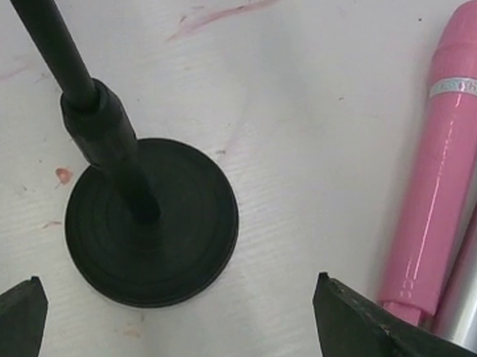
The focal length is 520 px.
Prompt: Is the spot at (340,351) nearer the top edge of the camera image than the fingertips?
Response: no

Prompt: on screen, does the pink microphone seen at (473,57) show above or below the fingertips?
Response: above

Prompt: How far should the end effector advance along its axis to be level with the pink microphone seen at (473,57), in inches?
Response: 7.5 inches

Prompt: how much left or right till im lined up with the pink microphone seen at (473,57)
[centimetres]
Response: right by 17.1 centimetres

